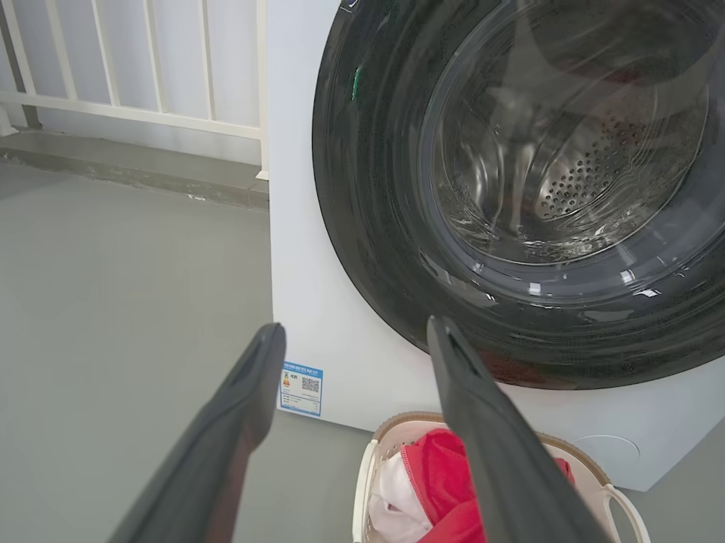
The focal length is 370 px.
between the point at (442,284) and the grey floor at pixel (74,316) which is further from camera grey floor at pixel (74,316)
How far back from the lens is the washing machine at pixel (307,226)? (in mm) 384
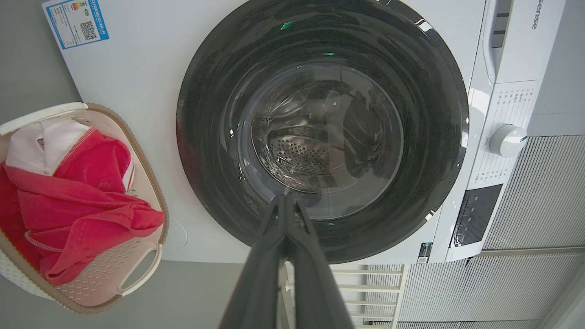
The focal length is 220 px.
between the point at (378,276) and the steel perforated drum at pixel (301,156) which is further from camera point at (378,276)
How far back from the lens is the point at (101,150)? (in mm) 334
